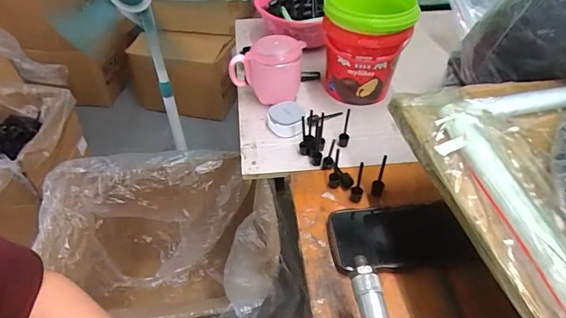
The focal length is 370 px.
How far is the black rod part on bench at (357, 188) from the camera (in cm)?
44.3
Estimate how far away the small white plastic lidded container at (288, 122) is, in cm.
54.9
